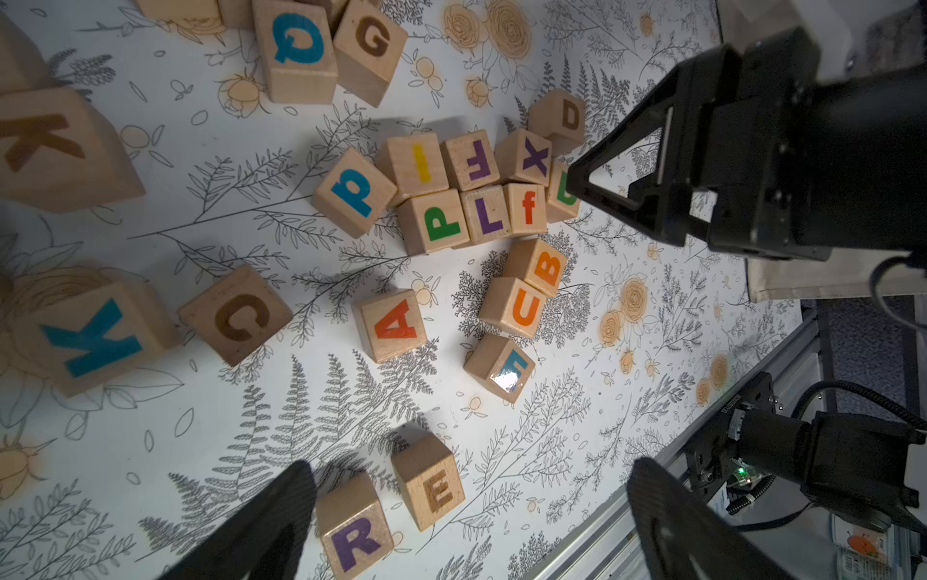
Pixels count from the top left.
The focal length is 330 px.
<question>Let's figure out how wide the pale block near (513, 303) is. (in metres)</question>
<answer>around 0.039 m</answer>
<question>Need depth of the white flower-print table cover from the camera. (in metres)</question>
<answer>around 0.142 m</answer>
